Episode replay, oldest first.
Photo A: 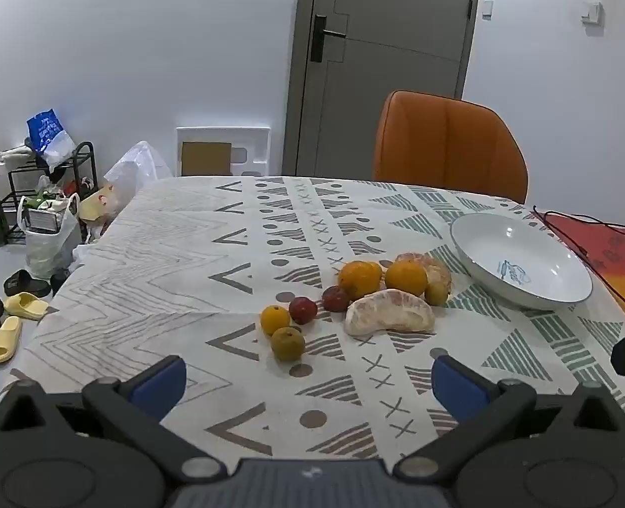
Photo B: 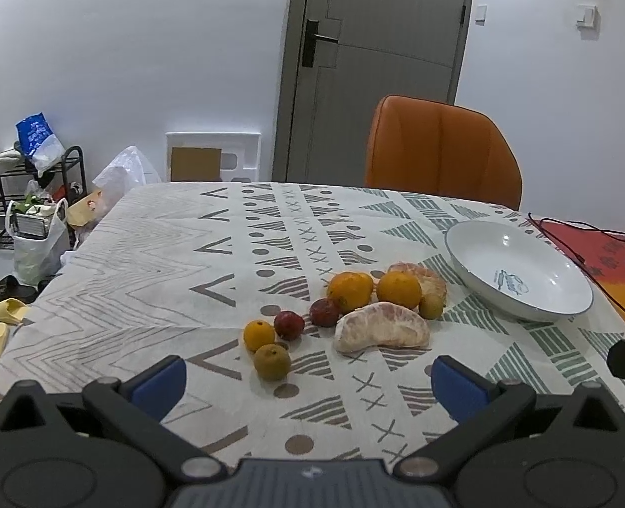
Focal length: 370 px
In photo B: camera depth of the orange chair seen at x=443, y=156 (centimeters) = 90
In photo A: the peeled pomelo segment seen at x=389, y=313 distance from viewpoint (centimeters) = 33
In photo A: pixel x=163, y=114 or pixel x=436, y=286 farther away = pixel x=163, y=114
